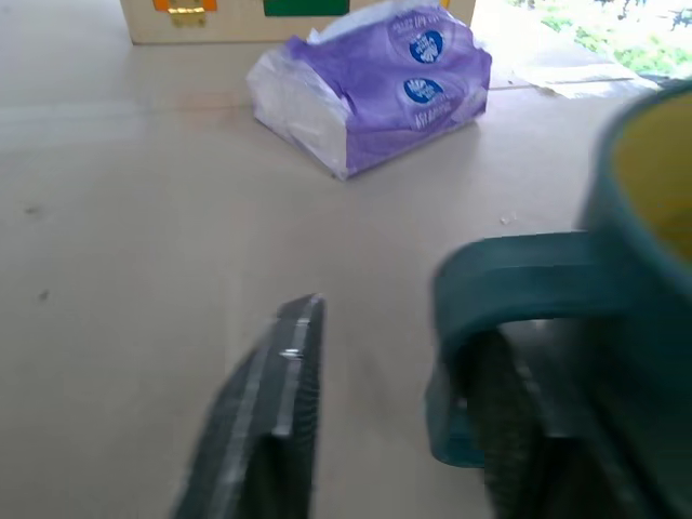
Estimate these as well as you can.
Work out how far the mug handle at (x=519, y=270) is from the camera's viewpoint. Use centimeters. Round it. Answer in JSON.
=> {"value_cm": 7}
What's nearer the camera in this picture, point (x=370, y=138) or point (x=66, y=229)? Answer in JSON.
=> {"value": "point (x=66, y=229)"}
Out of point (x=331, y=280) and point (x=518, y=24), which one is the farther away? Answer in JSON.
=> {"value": "point (x=518, y=24)"}
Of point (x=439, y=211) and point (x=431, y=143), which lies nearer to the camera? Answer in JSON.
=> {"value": "point (x=439, y=211)"}
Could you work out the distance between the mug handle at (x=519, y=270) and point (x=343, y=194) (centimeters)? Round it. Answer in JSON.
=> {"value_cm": 16}
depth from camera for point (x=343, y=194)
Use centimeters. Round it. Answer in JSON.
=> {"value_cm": 22}
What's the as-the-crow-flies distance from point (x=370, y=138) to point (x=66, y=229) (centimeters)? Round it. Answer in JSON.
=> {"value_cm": 15}
